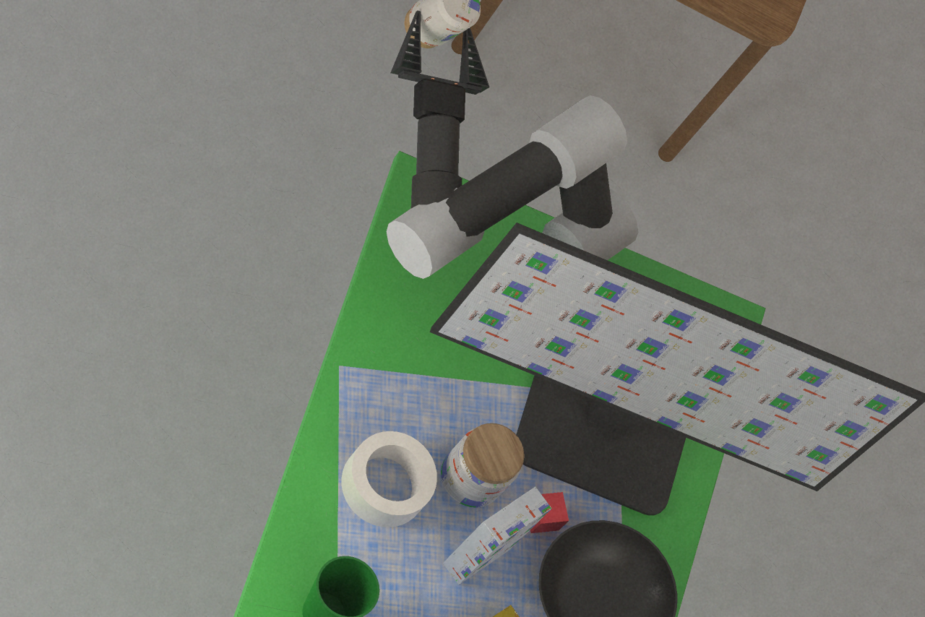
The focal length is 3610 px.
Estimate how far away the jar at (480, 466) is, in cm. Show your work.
Real size ≈ 12.0 cm
Opposite edges: (452, 497), (513, 432)
Size in pixels = √((513 − 452)² + (497 − 432)²) = 89 px
Distance = focal length × real size / size in pixels = 3610 × 12.0 / 89 = 486.7 cm
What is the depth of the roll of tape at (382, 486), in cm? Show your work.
Real size ≈ 12.2 cm
Opposite edges: (358, 514), (420, 443)
Size in pixels = √((420 − 358)² + (514 − 443)²) = 94 px
Distance = focal length × real size / size in pixels = 3610 × 12.2 / 94 = 468.5 cm
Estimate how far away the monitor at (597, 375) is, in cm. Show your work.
Real size ≈ 55.4 cm
Opposite edges: (444, 312), (835, 475)
Size in pixels = √((835 − 444)² + (475 − 312)²) = 424 px
Distance = focal length × real size / size in pixels = 3610 × 55.4 / 424 = 471.7 cm
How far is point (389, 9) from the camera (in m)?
5.801
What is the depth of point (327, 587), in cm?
452.4
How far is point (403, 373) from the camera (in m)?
4.692
